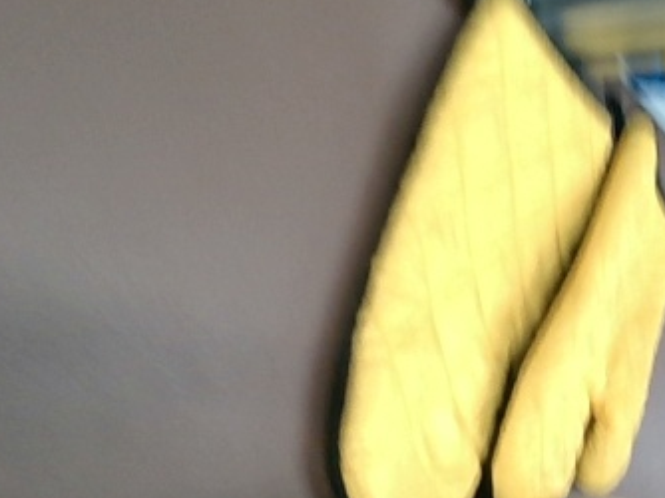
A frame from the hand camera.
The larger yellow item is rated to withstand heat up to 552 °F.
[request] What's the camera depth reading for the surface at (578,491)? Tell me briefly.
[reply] The z-distance from the camera to the surface at (578,491) is 42.9cm.
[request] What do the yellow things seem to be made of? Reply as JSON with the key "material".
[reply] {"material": "fabric"}
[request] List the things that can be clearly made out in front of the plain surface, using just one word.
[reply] Mitts
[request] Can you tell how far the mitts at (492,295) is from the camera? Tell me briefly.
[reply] The z-distance from the camera to the mitts at (492,295) is 33.8cm.
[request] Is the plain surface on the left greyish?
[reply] Yes, it's greyish.
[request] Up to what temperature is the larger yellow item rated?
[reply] It is rated up to 552 °F.
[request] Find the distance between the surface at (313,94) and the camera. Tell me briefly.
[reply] From the lens, the surface at (313,94) is about 28.7cm away.
